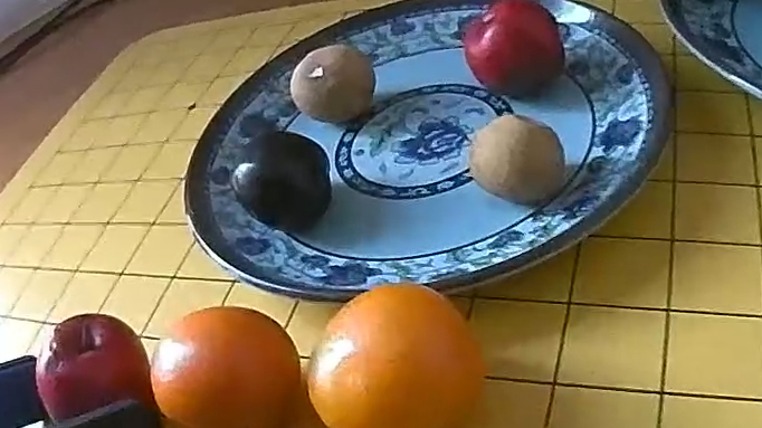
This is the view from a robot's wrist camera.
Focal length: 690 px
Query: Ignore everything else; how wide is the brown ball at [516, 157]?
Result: approximately 2.4cm
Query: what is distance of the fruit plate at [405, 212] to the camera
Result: approximately 18.6cm
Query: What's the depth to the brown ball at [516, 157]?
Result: approximately 16.2cm
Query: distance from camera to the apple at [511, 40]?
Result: approximately 19.0cm
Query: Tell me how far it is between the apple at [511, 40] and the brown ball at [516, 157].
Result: approximately 5.0cm
